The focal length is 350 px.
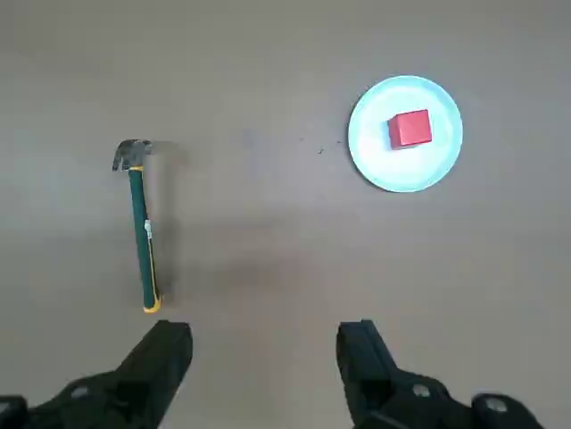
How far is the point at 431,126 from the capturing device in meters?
0.563

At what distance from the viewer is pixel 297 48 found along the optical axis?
554 mm

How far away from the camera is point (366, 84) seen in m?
0.559

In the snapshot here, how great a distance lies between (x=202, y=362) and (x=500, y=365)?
1.728ft

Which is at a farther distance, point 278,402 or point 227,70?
point 278,402

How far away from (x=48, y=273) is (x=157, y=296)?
0.197m

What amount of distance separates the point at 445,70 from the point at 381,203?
23.9 centimetres

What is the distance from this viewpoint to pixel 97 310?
0.596m

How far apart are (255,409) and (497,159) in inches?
23.63

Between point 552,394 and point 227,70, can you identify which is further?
point 552,394

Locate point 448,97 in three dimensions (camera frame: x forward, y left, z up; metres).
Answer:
(0.548, -0.256, 0.192)

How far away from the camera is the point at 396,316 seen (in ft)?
1.954

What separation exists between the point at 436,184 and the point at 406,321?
24.0cm

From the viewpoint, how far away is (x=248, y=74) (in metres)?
0.558

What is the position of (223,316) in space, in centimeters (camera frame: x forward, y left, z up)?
(59.7, 11.2, -17.0)

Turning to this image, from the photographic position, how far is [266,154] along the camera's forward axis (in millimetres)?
570

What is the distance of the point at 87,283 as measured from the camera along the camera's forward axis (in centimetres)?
59.2

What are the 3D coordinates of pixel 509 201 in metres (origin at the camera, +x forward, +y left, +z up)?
(0.576, -0.373, 0.028)

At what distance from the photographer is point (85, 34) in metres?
0.553

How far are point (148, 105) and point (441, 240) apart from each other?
1.763 feet
